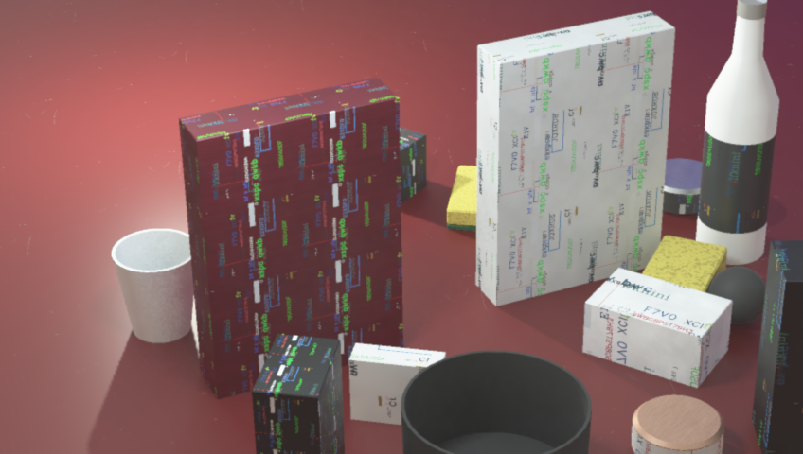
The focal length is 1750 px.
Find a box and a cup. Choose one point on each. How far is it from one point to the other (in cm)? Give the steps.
Box: at (657, 326), depth ~ 172.8 cm
Cup: at (156, 291), depth ~ 177.8 cm
Gap across the image ~ 50.3 cm
Depth gap = 177.8 - 172.8 = 5.0 cm
Total distance = sqrt(gap across the image**2 + depth gap**2) = sqrt(50.3**2 + 5.0**2) = 50.5 cm
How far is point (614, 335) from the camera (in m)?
1.762
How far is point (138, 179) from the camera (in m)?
2.133
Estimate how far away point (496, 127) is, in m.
1.769
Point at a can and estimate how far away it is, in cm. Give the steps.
Location: (677, 427)
Edges: (633, 424), (723, 424)
Span in the image = 723 - 633 = 90 px
True span ~ 8.4 cm
Distance = focal length * true span / span in the image = 1750 * 8.4 / 90 = 163.3 cm
